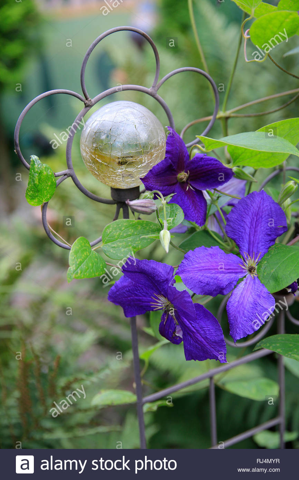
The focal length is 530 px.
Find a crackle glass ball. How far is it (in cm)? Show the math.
Pixel: (122, 144)
Edges: (96, 177), (148, 110)
Size in the image = sqrt((148 - 96)^2 + (177 - 110)^2) = 85 px
Real size: about 8.7 cm
Depth = focal length * real size / size in the image = 530 * 8.7 / 85 = 54.2 cm
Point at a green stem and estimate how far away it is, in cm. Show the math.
Pixel: (233, 69)
Edges: (223, 111), (244, 12)
Size in the image = sqrt((244 - 223)^2 + (111 - 12)^2) = 101 px
Real size: about 12.2 cm
Depth = focal length * real size / size in the image = 530 * 12.2 / 101 = 64.0 cm
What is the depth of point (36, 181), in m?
0.49
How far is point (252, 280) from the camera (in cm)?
52.0
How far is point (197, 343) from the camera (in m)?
0.51
